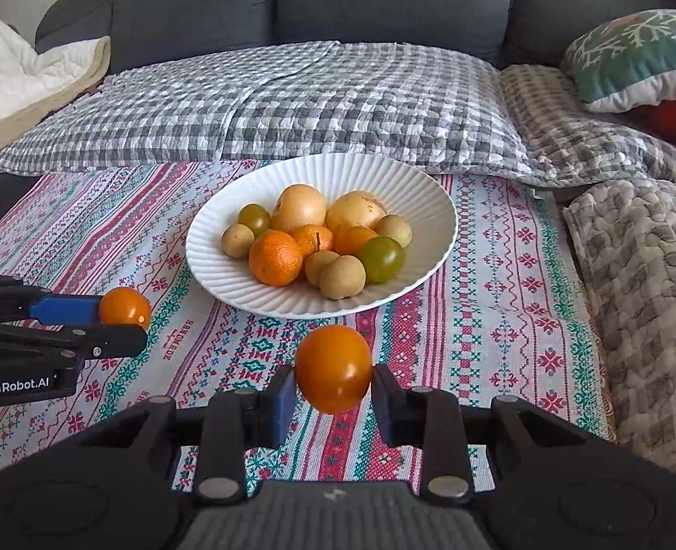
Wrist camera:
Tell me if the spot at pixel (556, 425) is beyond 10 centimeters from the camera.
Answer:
No.
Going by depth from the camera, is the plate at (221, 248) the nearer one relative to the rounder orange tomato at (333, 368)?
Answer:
No.
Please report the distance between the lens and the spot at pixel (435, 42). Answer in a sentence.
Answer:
The estimated depth of the spot at pixel (435, 42) from the camera is 71.9 centimeters.
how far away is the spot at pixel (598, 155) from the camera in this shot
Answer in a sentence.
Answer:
The camera is separated from the spot at pixel (598, 155) by 31.7 centimeters.
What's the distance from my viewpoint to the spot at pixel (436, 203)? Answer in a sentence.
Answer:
The estimated depth of the spot at pixel (436, 203) from the camera is 30.3 centimeters.
